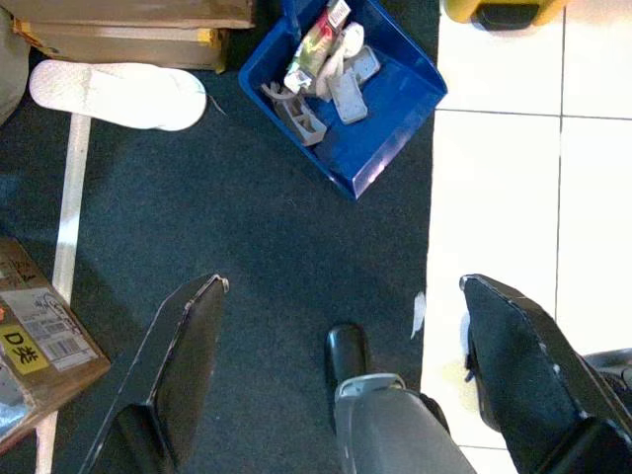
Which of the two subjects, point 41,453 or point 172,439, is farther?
point 41,453

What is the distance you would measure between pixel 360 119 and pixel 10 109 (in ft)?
1.986

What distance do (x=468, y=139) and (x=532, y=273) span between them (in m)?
0.265

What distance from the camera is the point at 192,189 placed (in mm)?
708

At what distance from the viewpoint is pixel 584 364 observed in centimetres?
7.1

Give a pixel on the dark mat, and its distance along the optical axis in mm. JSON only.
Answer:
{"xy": [247, 226], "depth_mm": 704}

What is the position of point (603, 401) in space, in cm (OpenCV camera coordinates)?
(4.7, 2.7, 6.6)

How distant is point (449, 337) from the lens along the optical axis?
69.2cm

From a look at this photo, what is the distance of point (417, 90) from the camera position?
714 mm

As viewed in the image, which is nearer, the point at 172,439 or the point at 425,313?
the point at 172,439

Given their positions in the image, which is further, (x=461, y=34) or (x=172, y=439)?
(x=461, y=34)

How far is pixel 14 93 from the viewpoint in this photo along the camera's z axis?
666 millimetres

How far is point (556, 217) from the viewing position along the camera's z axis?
0.711 meters

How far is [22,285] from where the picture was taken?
2.110 feet

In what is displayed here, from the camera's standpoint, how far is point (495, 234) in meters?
0.711

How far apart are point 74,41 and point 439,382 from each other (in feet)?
2.756

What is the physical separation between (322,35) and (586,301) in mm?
648

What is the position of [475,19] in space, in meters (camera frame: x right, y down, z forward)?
(0.288, -0.402, 0.731)
